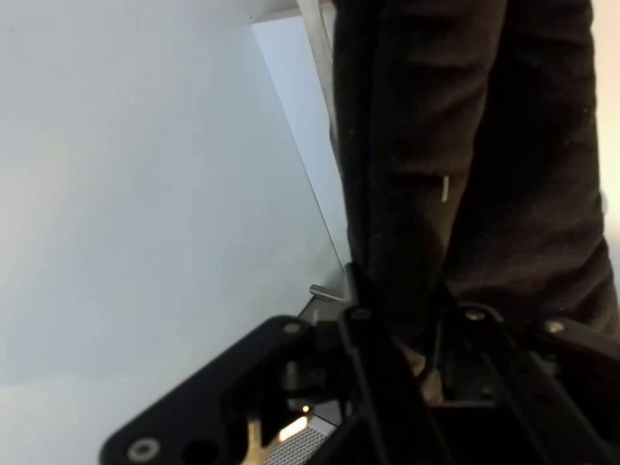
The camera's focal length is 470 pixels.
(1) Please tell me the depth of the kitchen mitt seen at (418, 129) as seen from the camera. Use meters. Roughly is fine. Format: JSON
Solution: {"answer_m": 0.13}
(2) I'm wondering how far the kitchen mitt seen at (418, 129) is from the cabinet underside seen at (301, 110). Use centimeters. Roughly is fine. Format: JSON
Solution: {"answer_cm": 26}
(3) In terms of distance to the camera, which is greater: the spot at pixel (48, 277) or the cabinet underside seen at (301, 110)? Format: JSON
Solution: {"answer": "cabinet underside seen at (301, 110)"}
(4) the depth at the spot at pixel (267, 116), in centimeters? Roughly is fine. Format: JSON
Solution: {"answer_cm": 37}
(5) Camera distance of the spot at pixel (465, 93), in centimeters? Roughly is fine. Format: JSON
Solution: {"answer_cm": 13}
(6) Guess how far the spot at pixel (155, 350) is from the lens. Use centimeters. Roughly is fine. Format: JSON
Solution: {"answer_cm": 33}
